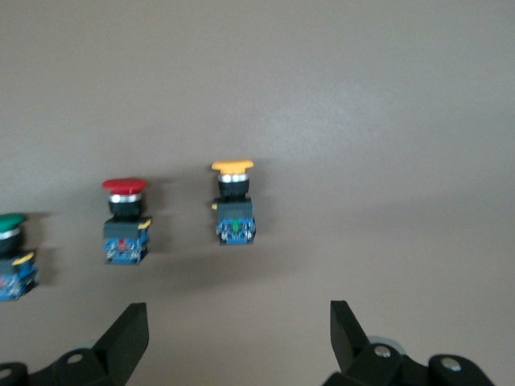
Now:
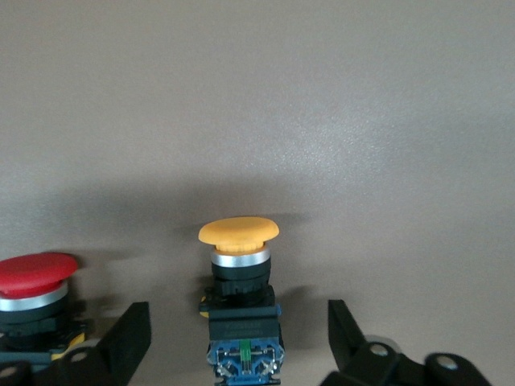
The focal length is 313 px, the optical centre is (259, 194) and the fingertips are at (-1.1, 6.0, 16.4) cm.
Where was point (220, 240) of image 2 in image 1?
[223, 167]
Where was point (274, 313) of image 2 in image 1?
[250, 207]
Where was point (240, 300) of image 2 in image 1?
[232, 198]
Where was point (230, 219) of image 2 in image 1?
[227, 159]
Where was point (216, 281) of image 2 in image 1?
[220, 189]
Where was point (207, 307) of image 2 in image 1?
[215, 202]
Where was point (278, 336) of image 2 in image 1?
[251, 217]
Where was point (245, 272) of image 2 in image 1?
[235, 185]
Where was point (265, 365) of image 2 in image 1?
[245, 234]
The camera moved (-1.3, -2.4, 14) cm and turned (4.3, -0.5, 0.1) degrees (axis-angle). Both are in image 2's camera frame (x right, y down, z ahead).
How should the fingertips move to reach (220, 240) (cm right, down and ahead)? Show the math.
Match in image 1: (223, 167)
Lens distortion: small
Without the rotation = (223, 167) rotated by (-4.3, 0.5, -0.1) degrees = (226, 191)
Disparity in y = 191 - 240 = -49 px
Pixels from centre = 191 - 194 = -3 px
Depth = (focal length * move down - pixels from centre * move ahead) / disparity = (313 * (-2.4) - (-3) * 14) / (-49) = (-751.2 - (-42)) / (-49) = -709.2 / (-49) = 14.5 cm
Right of the camera = (x - centre x) * depth / focal length = (220 - 259) * 14.5 / 313 = -1.8 cm
Down from the camera = (y - centre y) * depth / focal length = (240 - 194) * 14.5 / 313 = 2.1 cm
Offset = (right, down, depth) - fingertips = (-1.8, 2.1, 14.5) - (-1.1, 6.0, 16.4) = (-0.7, -3.9, -1.9) cm
Between the fingers? no
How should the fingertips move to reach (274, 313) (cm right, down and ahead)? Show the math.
Match in image 1: (250, 207)
Lens distortion: small
Without the rotation = (250, 207) rotated by (-4.3, 0.5, -0.1) degrees = (253, 231)
Disparity in y = 231 - 313 = -82 px
Pixels from centre = 231 - 194 = 37 px
Depth = (focal length * move down - pixels from centre * move ahead) / disparity = (313 * (-2.4) - 37 * 14) / (-82) = (-751.2 - 518) / (-82) = -1269.2 / (-82) = 15.5 cm
Right of the camera = (x - centre x) * depth / focal length = (274 - 259) * 15.5 / 313 = 0.7 cm
Down from the camera = (y - centre y) * depth / focal length = (313 - 194) * 15.5 / 313 = 5.9 cm
Offset = (right, down, depth) - fingertips = (0.7, 5.9, 15.5) - (-1.1, 6.0, 16.4) = (1.8, -0.1, -0.9) cm
Between the fingers? yes
